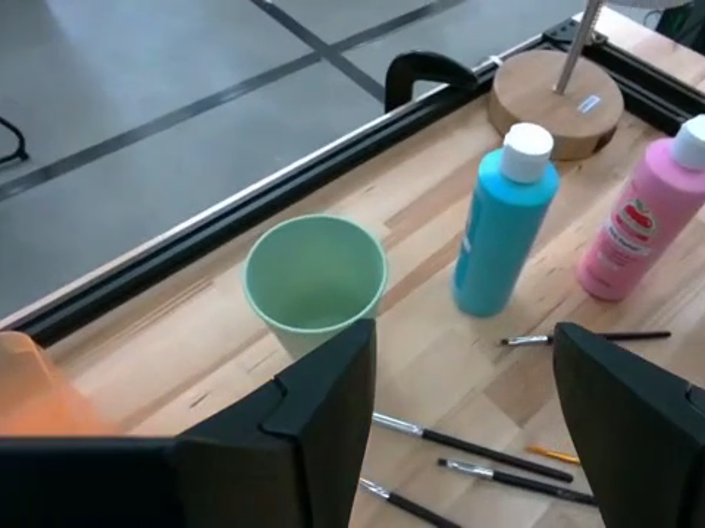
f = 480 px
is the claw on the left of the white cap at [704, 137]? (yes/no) Yes
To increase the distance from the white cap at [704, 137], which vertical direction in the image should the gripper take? Down
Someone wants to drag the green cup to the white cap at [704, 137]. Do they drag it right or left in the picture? Right
